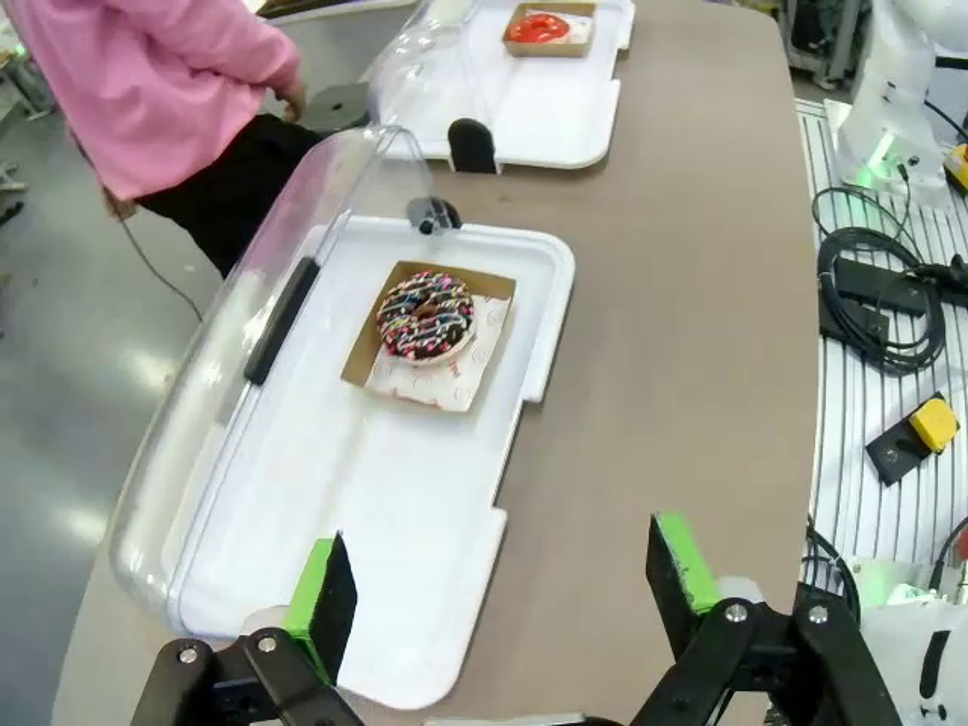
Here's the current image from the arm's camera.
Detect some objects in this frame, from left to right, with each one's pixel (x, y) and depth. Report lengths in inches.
1. white plastic tray: [306, 456]; 19.3 in
2. cardboard food tray: [359, 365]; 19.9 in
3. clear plastic dome lid: [380, 173]; 17.7 in
4. chocolate donut with sprinkles: [425, 318]; 19.8 in
5. clear plastic dome lid: [431, 74]; 21.4 in
6. red frosted donut: [533, 27]; 28.3 in
7. white plastic tray: [554, 112]; 25.8 in

